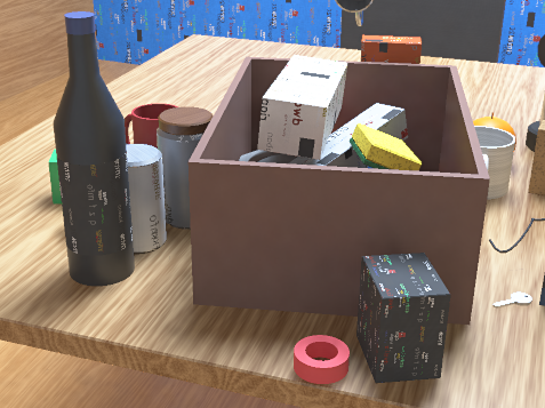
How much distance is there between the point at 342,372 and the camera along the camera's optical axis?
2.591ft

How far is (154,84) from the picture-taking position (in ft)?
5.372

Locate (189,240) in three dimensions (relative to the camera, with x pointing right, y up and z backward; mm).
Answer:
(-106, -46, -1045)

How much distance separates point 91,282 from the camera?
941mm

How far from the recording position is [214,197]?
33.50 inches

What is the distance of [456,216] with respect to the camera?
2.717 feet

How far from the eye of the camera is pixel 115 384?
2.077 metres

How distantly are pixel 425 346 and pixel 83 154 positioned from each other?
0.402m

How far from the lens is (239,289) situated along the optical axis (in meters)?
0.895

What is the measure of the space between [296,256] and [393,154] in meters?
0.159

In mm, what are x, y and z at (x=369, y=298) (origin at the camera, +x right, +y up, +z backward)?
(93, -91, -794)

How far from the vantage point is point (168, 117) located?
1032mm

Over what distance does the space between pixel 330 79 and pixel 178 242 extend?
28.1 cm

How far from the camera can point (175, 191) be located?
1046 millimetres

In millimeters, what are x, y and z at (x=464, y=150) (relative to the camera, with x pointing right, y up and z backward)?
(218, 61, -940)

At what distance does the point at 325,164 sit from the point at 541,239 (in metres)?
0.311
